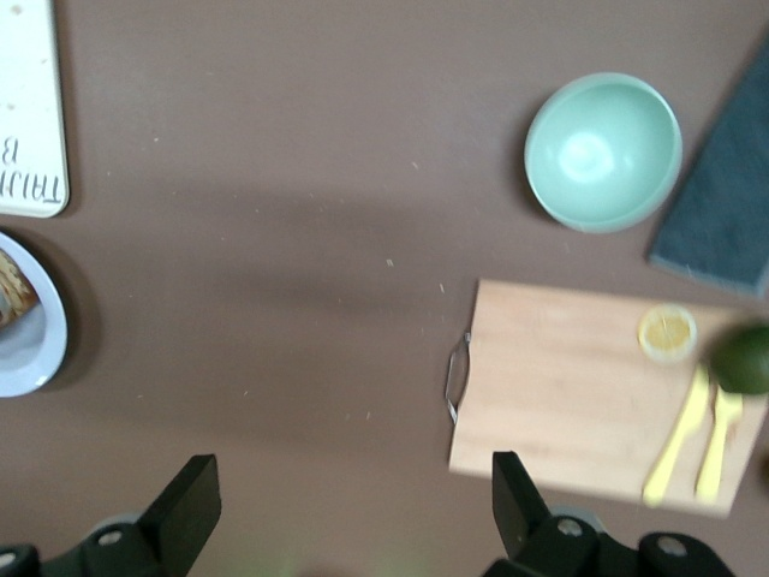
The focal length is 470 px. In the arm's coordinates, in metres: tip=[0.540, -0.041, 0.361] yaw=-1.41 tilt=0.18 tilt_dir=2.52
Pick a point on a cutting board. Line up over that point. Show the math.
Cutting board: at (565, 391)
Where the gripper would land: (416, 264)
Offset right in the image ≈ 0.169 m
Offset up in the image ≈ -0.144 m
Image right, in the arm's axes = (cos(yaw), sin(yaw)) = (cos(-1.41), sin(-1.41)) = (0.160, -0.987)
Image up, in the arm's axes = (-sin(yaw), cos(yaw)) = (0.987, 0.160)
Move = offset right * image right + offset up * image up = 0.169 * (0.160, -0.987) + (-0.144) * (0.987, 0.160) = (-0.115, -0.190) m
Target = tip + move = (0.540, -0.041) + (-0.115, -0.190) = (0.425, -0.231) m
Length of the move = sqrt((-0.115)^2 + (-0.190)^2) = 0.222 m
Already lined up (within 0.02 m)? 0.222 >= 0.02, so no
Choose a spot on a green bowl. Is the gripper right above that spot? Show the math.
Green bowl: at (604, 147)
Where the gripper would land: (416, 264)
Offset right in the image ≈ 0.187 m
Offset up in the image ≈ 0.121 m
Image right, in the arm's axes = (cos(yaw), sin(yaw)) = (cos(-1.41), sin(-1.41)) = (0.160, -0.987)
Image up, in the arm's axes = (-sin(yaw), cos(yaw)) = (0.987, 0.160)
Move = offset right * image right + offset up * image up = 0.187 * (0.160, -0.987) + 0.121 * (0.987, 0.160) = (0.149, -0.165) m
Target = tip + move = (0.540, -0.041) + (0.149, -0.165) = (0.689, -0.206) m
Length of the move = sqrt(0.149^2 + (-0.165)^2) = 0.222 m
Lined up (within 0.02 m)? 0.222 >= 0.02, so no
